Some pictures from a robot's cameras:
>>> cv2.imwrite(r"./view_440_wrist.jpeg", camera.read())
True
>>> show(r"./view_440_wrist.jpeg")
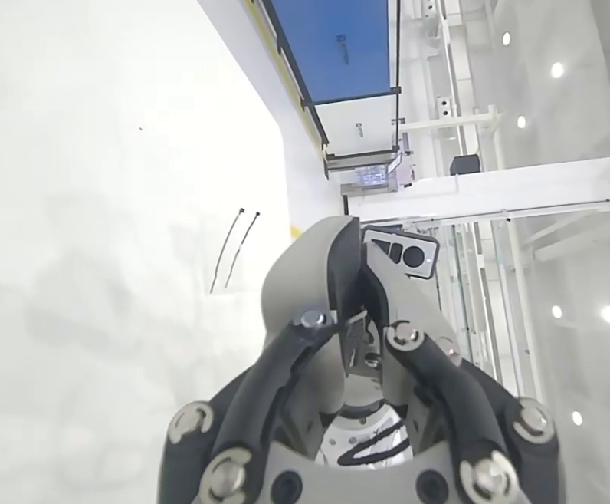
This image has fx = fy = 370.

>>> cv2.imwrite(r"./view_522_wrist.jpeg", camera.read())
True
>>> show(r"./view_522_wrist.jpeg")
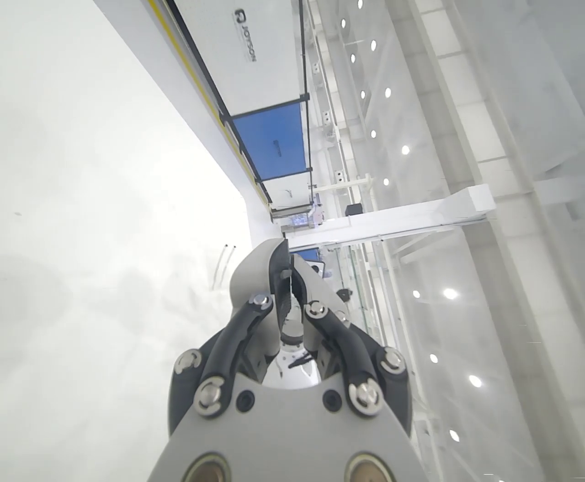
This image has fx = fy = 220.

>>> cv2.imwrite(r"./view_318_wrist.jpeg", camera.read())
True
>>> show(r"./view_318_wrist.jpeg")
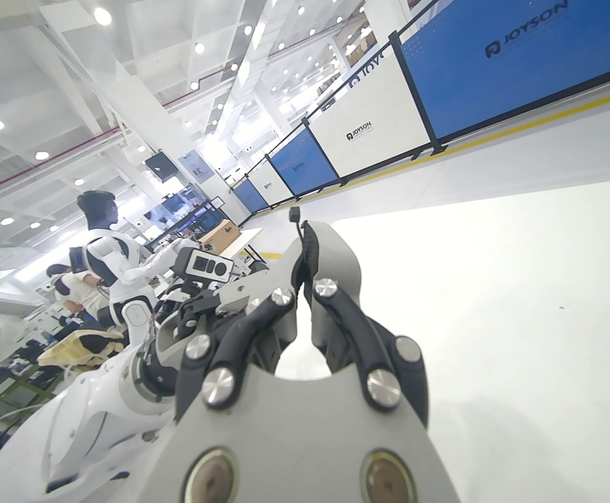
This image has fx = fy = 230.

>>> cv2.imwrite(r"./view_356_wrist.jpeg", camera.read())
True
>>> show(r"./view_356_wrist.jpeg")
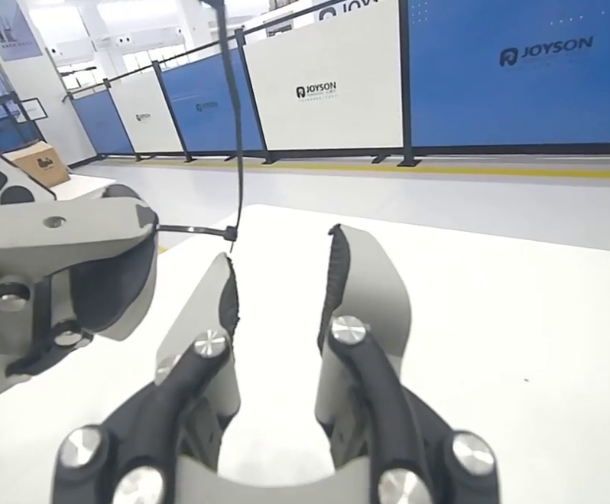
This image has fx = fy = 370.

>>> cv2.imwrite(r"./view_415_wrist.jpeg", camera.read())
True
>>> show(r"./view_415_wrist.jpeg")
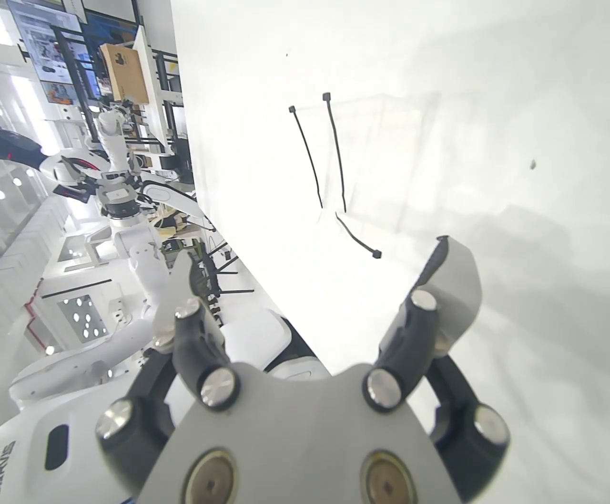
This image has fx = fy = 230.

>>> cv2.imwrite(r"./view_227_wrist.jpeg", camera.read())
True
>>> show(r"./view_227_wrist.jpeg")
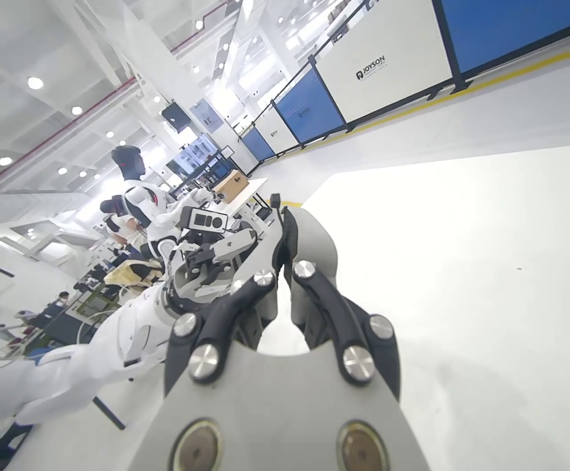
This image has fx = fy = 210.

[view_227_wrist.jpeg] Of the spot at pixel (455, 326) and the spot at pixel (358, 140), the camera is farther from the spot at pixel (358, 140).
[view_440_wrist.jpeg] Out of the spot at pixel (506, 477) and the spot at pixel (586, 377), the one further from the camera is the spot at pixel (586, 377).
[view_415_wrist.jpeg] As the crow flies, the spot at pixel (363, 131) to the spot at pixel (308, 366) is 59.7 centimeters.
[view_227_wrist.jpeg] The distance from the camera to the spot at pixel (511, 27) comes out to 139.7 centimeters.
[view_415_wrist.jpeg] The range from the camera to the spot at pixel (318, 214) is 24.3 centimeters.
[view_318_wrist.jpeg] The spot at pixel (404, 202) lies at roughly 183.8 centimeters from the camera.
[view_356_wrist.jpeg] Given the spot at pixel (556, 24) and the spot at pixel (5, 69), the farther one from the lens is the spot at pixel (5, 69).
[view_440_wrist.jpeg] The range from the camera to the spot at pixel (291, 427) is 8.4 centimeters.
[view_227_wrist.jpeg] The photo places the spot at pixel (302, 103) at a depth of 306.8 centimeters.
